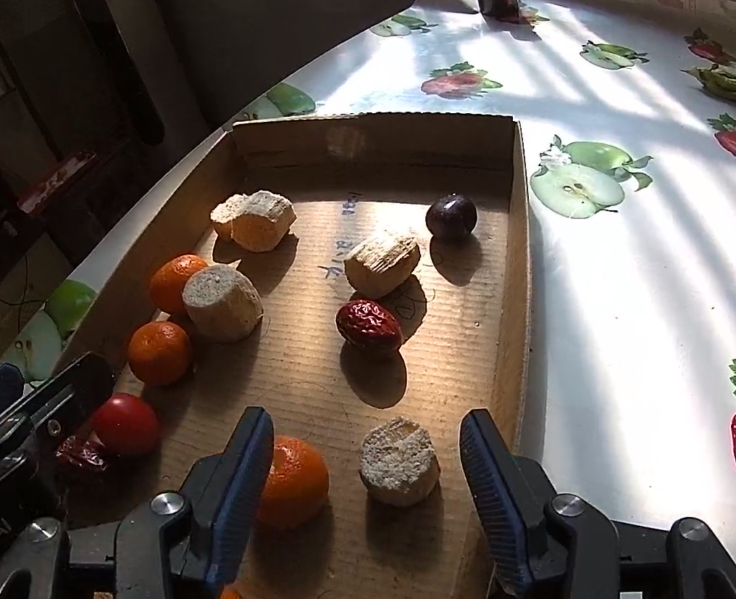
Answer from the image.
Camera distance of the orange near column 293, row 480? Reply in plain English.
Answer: It's roughly 14.1 centimetres from the lens.
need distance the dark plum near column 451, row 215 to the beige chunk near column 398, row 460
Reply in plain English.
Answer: About 12.6 centimetres apart.
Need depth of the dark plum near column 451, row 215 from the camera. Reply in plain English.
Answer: That's 21.8 centimetres.
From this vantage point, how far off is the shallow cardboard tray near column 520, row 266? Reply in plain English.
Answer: It's about 17.8 centimetres away.
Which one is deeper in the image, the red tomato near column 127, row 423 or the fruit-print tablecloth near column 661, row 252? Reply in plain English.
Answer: It would be the fruit-print tablecloth.
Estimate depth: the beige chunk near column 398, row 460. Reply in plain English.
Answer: 14.1 centimetres from the camera.
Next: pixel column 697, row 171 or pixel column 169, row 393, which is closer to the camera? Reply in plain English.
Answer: Pixel column 169, row 393 is in front.
